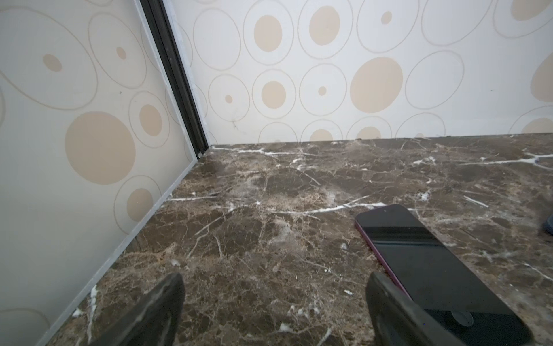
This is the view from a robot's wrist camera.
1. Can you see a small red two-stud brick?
no
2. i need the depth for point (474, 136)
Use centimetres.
39.5 cm
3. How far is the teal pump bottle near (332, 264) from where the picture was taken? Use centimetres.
no teal pump bottle visible
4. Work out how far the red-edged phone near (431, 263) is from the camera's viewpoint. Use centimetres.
19.9 cm
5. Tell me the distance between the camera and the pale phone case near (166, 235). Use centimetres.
no pale phone case in view
